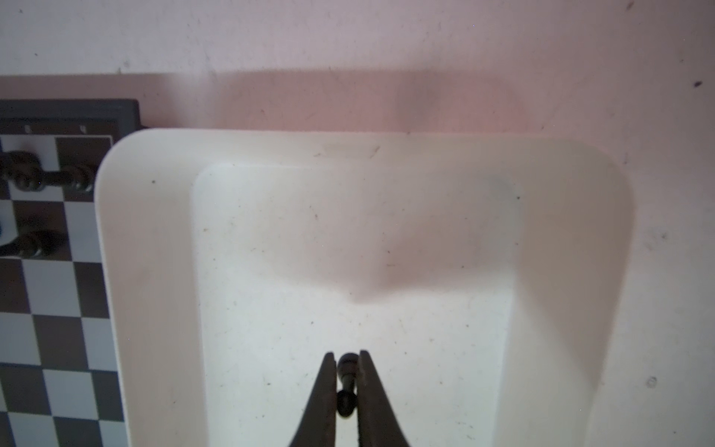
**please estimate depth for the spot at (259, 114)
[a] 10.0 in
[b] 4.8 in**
[b] 4.8 in

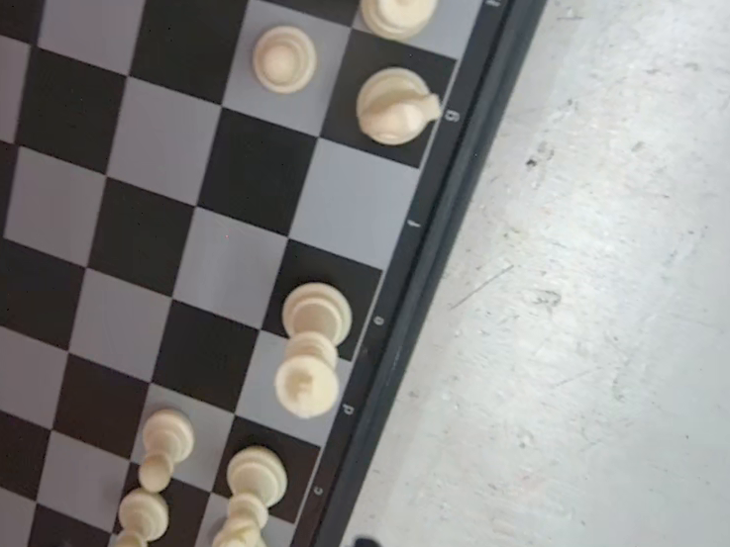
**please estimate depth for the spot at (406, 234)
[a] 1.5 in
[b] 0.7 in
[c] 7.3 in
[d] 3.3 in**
[c] 7.3 in

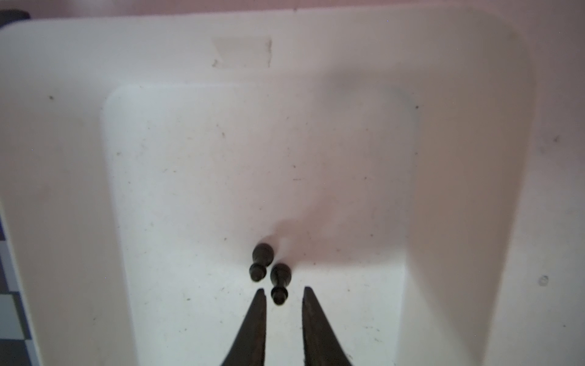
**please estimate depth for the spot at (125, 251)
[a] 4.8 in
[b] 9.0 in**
[a] 4.8 in

